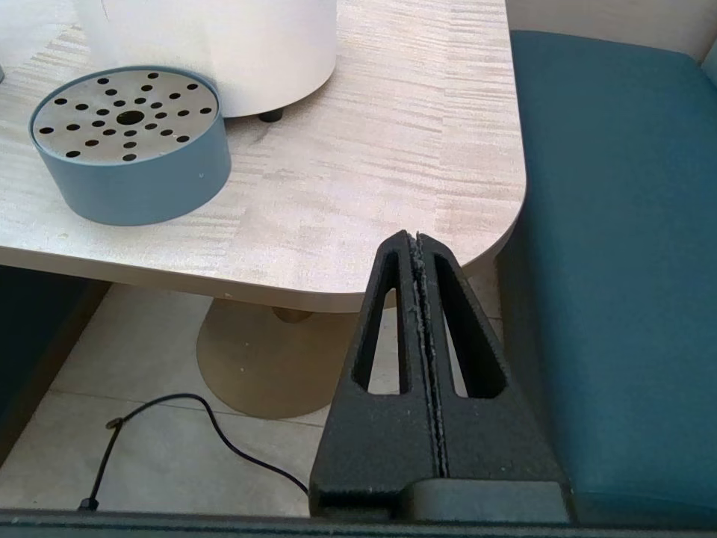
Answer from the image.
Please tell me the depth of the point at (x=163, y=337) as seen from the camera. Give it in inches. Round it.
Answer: It's about 42 inches away.
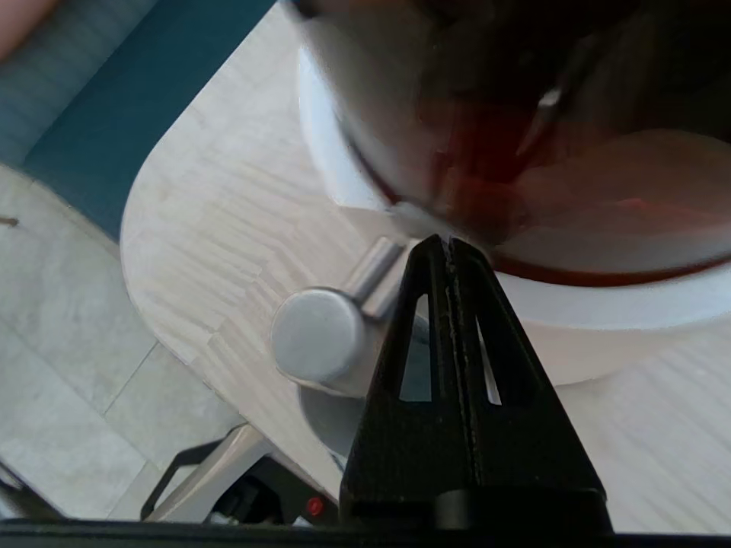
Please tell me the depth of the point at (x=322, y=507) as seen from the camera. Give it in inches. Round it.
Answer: It's about 35 inches away.
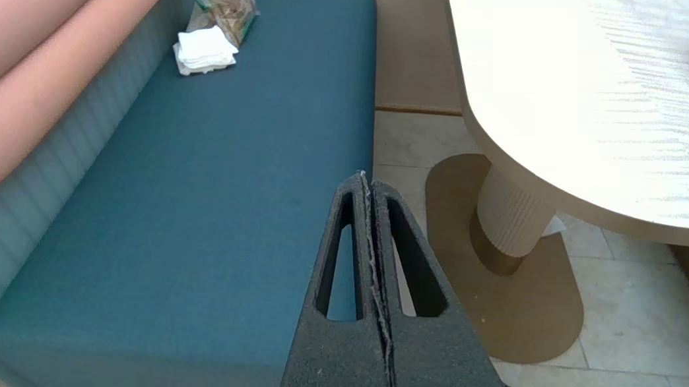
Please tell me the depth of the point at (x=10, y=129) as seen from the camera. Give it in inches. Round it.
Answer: It's about 22 inches away.
